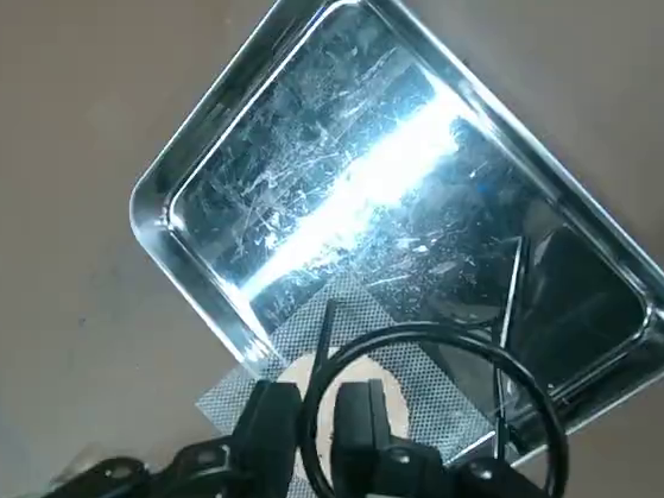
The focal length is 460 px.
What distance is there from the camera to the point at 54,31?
1.037 feet

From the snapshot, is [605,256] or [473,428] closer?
[605,256]

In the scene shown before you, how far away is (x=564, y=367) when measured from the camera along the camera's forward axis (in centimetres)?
23.7

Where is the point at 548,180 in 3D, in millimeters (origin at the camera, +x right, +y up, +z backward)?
(107, 34, -224)

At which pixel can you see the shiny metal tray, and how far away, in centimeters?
(160,195), 29.6 centimeters

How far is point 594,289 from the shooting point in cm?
22.7

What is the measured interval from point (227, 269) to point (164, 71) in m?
0.130

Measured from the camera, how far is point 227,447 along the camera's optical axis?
102 mm

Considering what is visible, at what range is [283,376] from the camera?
26.9cm

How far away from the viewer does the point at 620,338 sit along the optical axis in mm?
226

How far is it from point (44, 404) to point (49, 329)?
2.60 inches

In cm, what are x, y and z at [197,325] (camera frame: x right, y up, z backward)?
(-9.0, -5.1, -31.1)

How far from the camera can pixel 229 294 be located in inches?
11.73

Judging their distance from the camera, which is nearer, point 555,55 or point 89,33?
point 555,55

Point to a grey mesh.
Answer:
(425, 397)

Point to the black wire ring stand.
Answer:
(475, 340)

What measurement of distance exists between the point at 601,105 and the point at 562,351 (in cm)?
12.5

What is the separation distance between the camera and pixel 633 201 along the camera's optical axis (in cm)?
21.6

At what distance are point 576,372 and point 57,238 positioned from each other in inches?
13.95

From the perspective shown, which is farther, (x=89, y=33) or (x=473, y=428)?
(x=89, y=33)
